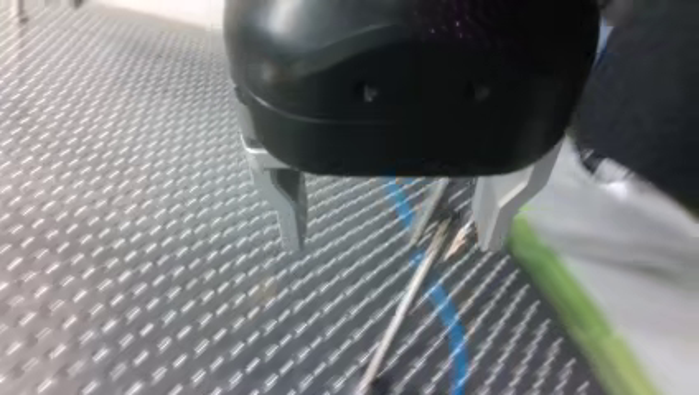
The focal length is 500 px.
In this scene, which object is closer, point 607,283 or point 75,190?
point 75,190

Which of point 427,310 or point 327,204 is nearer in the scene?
point 427,310

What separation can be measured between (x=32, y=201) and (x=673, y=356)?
520 mm

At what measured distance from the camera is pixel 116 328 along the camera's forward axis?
0.916ft

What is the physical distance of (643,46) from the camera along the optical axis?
0.802 meters

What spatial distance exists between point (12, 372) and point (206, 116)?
0.336m

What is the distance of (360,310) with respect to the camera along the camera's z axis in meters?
0.352

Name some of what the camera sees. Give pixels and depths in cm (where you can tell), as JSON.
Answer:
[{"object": "blue cable", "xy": [440, 300]}, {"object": "thin metal post", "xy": [408, 297], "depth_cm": 26.2}]

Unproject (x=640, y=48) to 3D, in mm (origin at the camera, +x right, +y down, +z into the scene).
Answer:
(457, -264, 805)

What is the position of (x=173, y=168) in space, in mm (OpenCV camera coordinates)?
(-154, -38, 426)

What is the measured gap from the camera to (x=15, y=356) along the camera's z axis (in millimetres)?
247

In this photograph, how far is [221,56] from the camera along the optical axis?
0.688 metres

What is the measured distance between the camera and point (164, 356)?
0.274m

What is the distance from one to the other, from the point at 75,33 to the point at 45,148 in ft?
0.907

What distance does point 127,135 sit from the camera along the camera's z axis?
0.446 meters

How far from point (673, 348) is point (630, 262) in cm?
13.6

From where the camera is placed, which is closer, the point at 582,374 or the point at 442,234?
the point at 442,234

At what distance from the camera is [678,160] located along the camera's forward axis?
2.554ft
